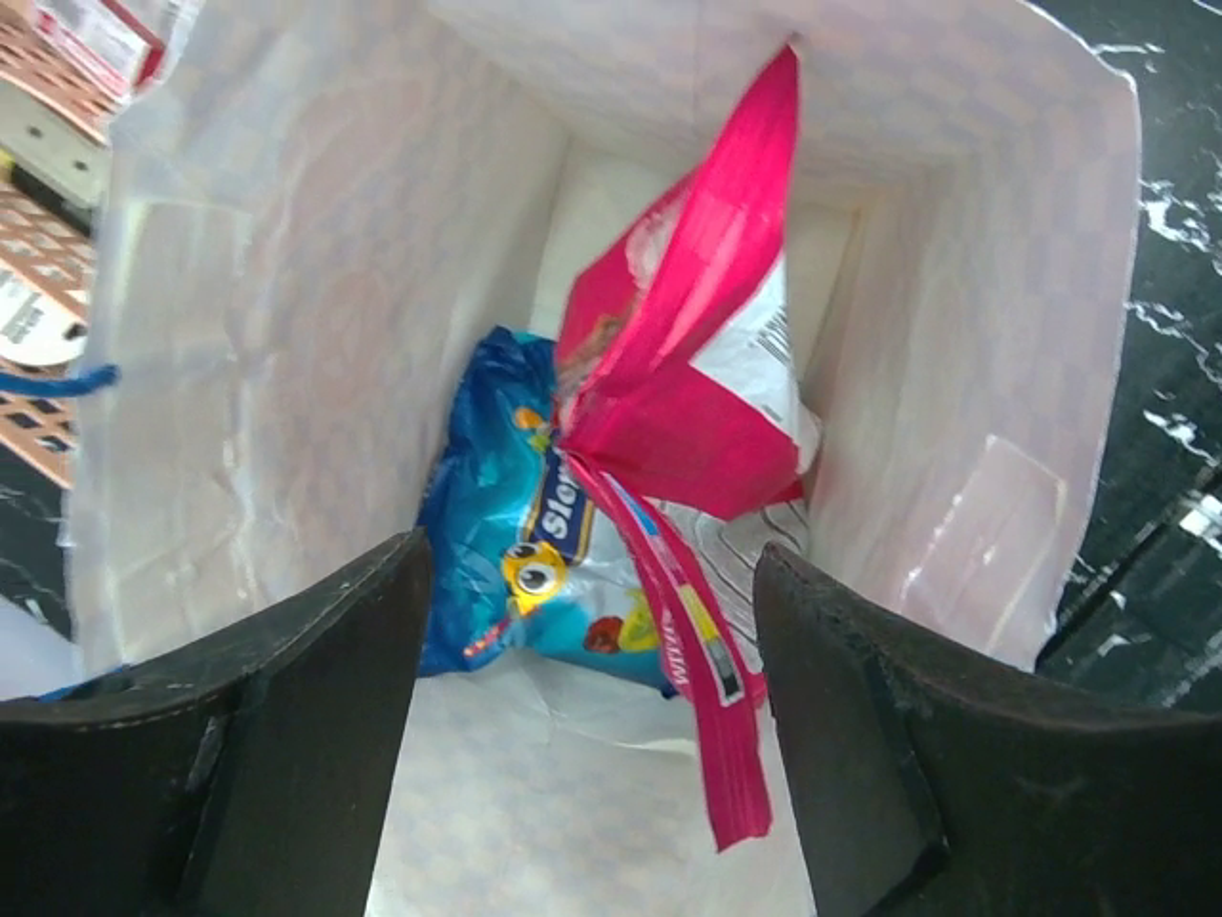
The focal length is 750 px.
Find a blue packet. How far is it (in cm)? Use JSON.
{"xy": [531, 568], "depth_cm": 37.1}
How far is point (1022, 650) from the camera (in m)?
0.14
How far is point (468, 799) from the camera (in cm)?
30.8
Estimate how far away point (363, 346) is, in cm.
27.7
